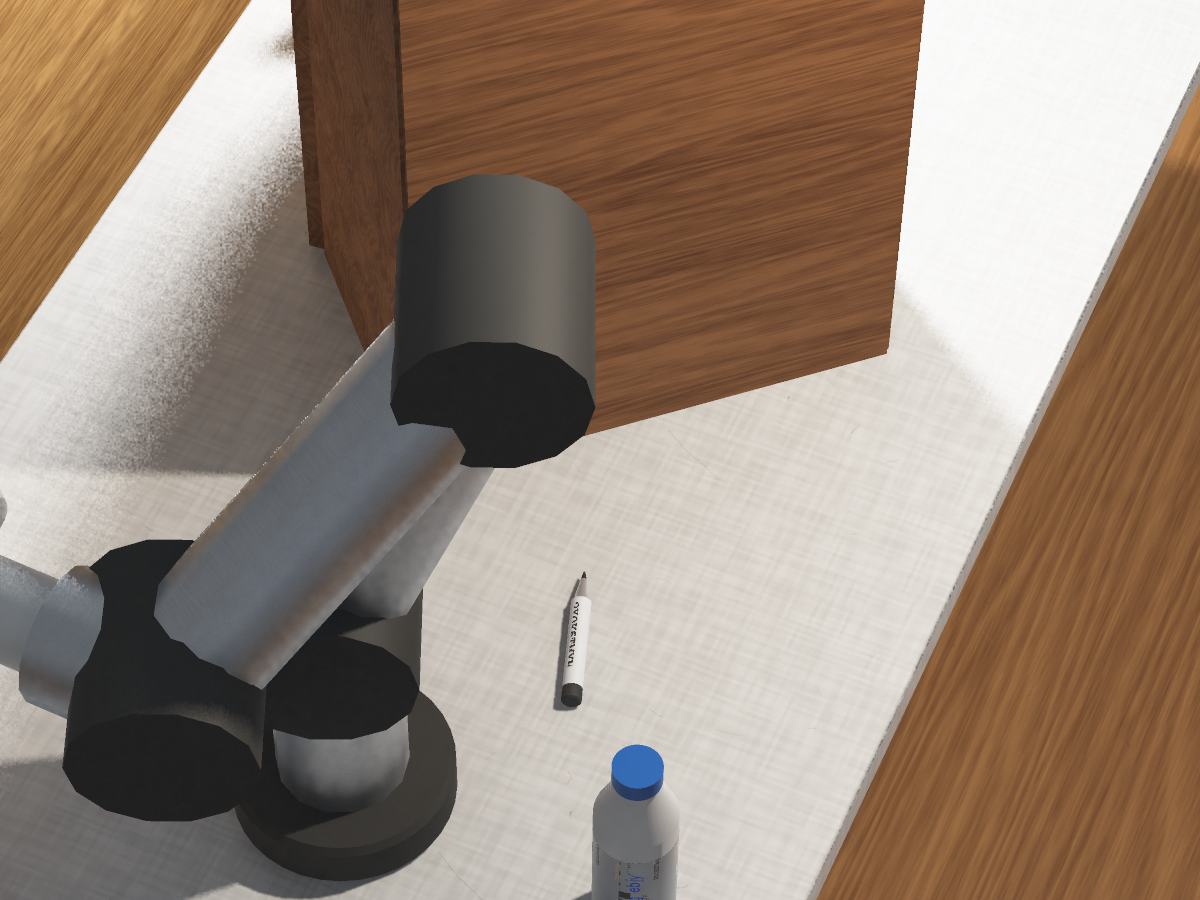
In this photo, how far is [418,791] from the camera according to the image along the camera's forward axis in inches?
91.61

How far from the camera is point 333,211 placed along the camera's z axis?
2556mm

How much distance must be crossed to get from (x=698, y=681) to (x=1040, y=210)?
467 millimetres

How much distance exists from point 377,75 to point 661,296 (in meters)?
0.278

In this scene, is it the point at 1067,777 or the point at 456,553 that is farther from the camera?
the point at 1067,777

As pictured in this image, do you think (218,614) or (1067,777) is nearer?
(218,614)

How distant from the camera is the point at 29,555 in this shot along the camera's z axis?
8.129 ft

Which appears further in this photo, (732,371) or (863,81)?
(732,371)

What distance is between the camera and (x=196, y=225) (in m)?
2.654

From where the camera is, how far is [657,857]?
87.71 inches

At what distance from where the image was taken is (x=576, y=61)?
88.95 inches

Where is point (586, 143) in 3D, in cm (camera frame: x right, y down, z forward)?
(-0.8, -18.5, 231.8)

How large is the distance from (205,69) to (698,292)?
0.475 metres

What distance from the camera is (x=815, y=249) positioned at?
2474 millimetres

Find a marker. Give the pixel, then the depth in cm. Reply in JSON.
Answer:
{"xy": [576, 646], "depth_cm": 242.1}

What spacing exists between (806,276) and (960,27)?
1.203 feet

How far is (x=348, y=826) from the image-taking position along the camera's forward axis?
2311 mm

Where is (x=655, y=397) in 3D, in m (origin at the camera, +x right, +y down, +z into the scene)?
(0.037, -0.035, 2.537)
